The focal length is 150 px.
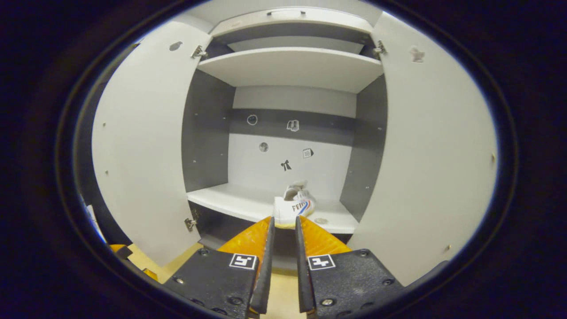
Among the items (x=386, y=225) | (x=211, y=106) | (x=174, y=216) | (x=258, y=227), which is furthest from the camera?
(x=211, y=106)

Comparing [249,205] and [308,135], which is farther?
[308,135]

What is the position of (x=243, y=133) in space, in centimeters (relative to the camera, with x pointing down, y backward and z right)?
(-13.7, -54.7, -16.6)

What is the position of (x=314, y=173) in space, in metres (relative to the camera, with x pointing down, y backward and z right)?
(0.043, -0.523, 0.113)

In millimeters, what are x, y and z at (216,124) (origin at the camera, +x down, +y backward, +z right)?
(-159, -456, -247)

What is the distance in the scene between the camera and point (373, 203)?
0.21m

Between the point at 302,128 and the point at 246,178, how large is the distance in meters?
0.33

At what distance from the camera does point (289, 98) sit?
0.49 meters

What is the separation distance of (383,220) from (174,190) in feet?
1.53

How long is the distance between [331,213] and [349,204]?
0.07 meters

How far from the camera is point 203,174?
42.6 centimetres

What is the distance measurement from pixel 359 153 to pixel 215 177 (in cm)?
51.3

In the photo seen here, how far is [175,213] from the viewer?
0.917 feet

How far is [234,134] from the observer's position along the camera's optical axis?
1.820ft

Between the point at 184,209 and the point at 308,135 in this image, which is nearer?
the point at 184,209

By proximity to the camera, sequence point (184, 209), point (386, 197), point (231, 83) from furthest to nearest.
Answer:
point (231, 83)
point (184, 209)
point (386, 197)

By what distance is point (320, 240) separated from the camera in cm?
9.2

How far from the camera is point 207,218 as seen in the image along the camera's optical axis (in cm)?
43.1

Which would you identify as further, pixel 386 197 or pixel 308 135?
pixel 308 135

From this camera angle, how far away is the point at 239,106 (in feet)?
1.73

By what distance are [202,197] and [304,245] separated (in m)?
0.37

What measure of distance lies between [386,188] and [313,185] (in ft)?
1.17

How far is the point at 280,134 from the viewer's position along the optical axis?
519 mm
